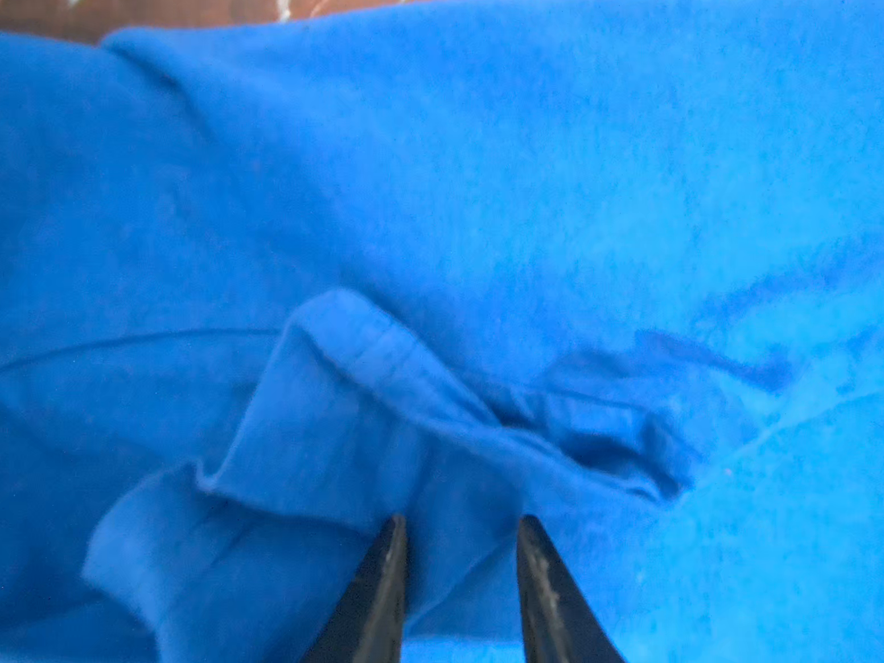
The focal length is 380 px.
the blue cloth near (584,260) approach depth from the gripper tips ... 0.03 meters
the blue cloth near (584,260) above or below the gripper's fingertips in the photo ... Above
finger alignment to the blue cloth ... Right by 0.03 meters, up by 0.06 meters
